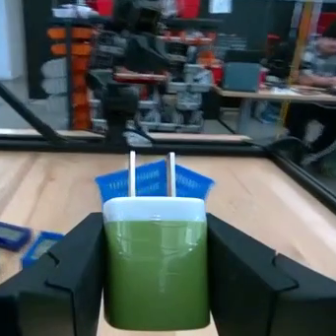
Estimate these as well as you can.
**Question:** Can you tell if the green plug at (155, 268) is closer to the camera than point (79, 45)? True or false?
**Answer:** true

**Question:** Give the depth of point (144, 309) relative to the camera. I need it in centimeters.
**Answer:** Estimated at 8 cm.

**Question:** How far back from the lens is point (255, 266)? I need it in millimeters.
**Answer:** That's 70 mm.

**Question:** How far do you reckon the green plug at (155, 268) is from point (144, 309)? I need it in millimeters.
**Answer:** Roughly 11 mm in a straight line.

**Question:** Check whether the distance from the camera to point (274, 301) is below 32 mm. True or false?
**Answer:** false

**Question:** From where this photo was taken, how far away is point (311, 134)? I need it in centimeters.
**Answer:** Approximately 277 cm.

